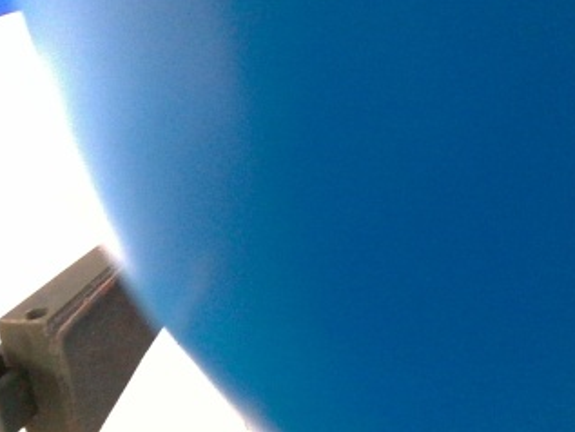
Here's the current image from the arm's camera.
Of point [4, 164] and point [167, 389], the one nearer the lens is point [167, 389].
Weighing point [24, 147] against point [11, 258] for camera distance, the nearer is point [11, 258].
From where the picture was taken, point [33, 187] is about 8.3 inches away.
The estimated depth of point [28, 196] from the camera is 8.1 inches.
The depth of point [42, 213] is 7.8 inches.
